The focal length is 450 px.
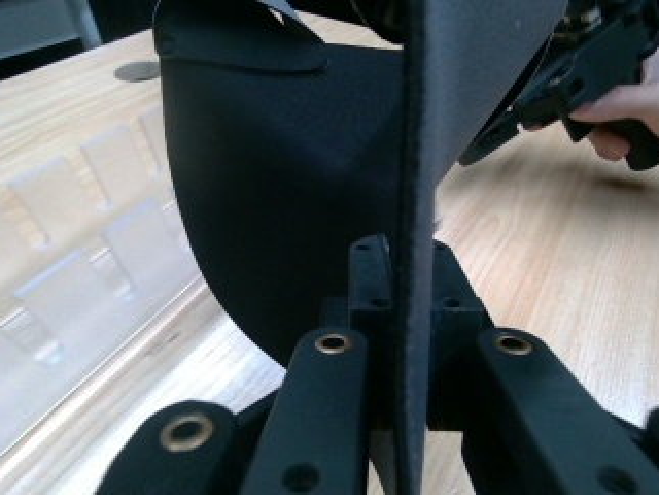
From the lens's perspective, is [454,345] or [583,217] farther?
[583,217]

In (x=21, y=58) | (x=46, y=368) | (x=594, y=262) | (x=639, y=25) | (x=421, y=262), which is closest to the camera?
(x=421, y=262)

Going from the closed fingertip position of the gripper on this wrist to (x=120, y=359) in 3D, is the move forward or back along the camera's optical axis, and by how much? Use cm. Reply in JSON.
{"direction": "forward", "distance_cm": 11.2}

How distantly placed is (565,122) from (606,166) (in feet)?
0.361

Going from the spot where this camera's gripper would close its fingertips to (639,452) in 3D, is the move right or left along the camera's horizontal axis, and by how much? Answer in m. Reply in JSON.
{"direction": "right", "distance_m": 0.019}

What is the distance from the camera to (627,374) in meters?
0.216

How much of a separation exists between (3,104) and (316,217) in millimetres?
410

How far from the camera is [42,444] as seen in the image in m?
0.196

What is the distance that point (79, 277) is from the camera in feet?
0.614

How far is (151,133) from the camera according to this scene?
0.270 meters

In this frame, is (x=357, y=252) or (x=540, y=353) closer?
(x=540, y=353)

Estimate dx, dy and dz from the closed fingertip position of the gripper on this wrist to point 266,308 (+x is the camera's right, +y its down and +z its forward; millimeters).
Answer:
(-39, 15, 55)

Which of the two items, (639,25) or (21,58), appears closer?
(639,25)

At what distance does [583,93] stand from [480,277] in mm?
115

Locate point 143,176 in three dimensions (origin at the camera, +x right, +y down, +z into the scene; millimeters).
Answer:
(-112, -43, 276)

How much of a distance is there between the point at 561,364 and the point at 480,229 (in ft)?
0.787

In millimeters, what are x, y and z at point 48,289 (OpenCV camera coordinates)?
(-108, 16, 177)

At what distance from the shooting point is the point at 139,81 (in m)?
0.442

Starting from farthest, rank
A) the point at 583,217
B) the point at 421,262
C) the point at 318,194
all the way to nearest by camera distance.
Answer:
the point at 583,217 → the point at 318,194 → the point at 421,262

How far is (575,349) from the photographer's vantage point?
0.227m

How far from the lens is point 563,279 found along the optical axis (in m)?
0.261

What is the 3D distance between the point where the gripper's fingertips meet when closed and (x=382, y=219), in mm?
20

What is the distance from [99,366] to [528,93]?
26.3 cm

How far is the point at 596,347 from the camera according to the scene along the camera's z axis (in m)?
0.228

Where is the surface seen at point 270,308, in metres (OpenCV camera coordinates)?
(-0.021, 0.022, 0.167)

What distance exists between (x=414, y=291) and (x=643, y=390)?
0.707ft

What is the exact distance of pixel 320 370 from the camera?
0.066 metres
